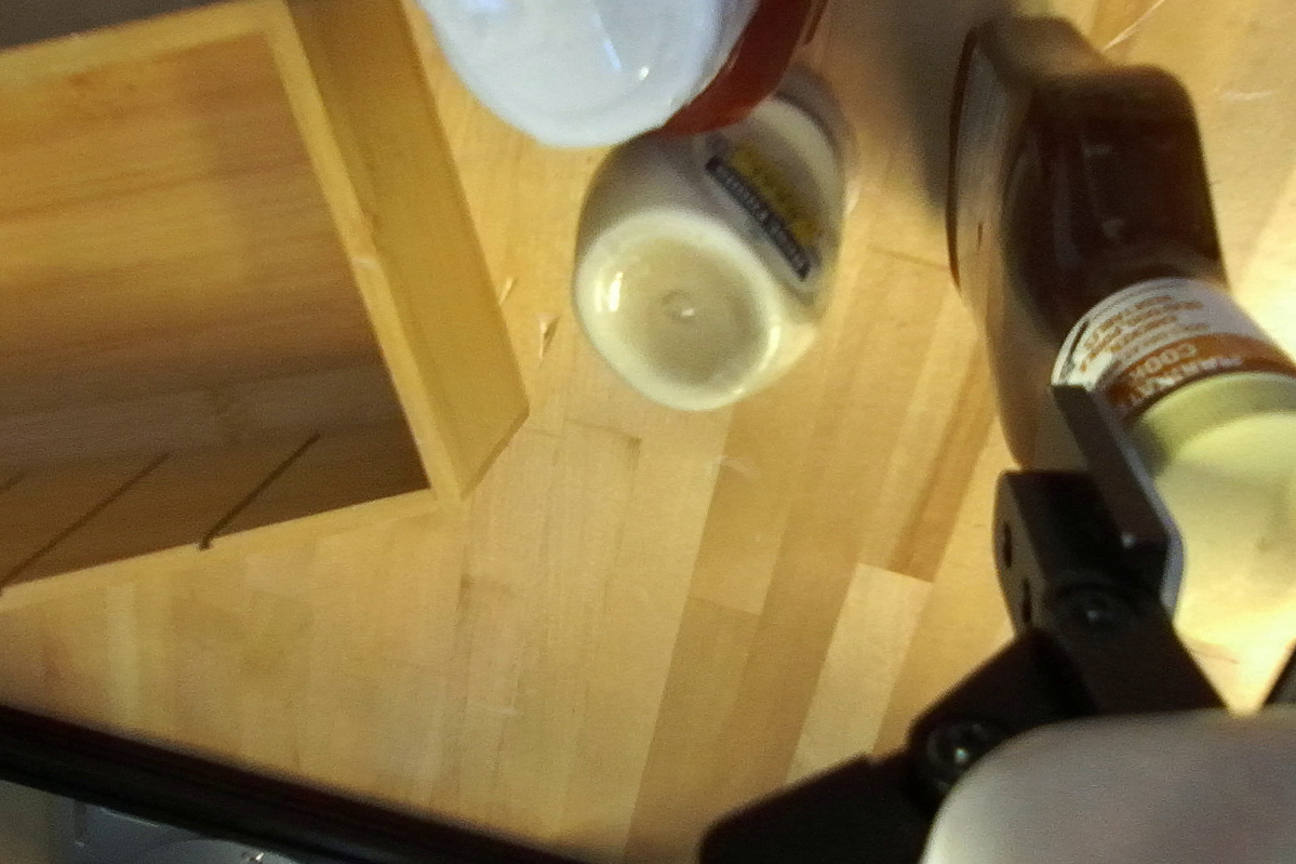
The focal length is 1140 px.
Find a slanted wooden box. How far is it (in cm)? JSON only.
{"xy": [134, 355], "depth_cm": 39.2}
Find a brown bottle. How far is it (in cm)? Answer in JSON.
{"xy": [1085, 234], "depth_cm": 19.8}
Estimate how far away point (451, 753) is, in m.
0.467
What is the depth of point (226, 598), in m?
0.446
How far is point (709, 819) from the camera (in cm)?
46.6
